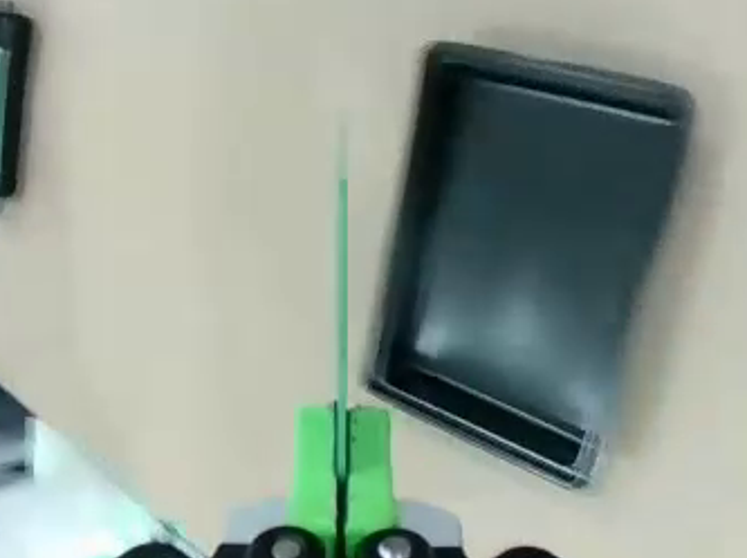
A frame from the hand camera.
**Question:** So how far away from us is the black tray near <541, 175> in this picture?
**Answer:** 388 mm or so.

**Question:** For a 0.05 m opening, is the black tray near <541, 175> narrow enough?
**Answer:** nope

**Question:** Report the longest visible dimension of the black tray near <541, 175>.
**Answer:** Estimated 188 mm.

